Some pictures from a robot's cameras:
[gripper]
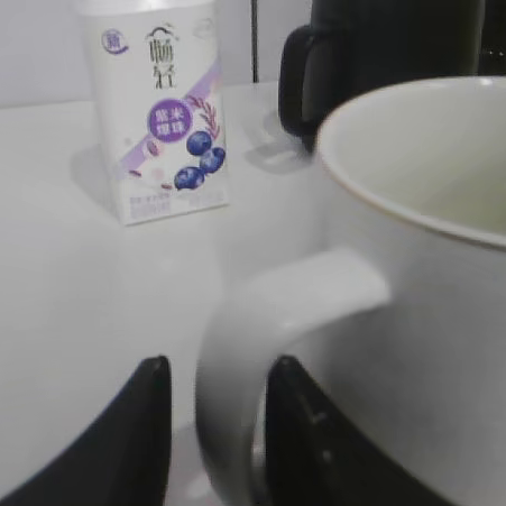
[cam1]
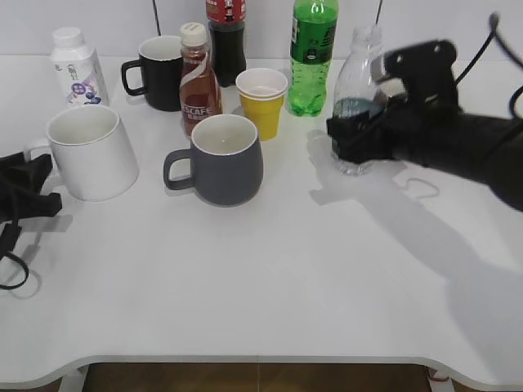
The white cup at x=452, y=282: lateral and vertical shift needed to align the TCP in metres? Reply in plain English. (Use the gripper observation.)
To center the white cup at x=452, y=282 on the tool axis, the gripper moves 0.036 m right and 0.037 m up.
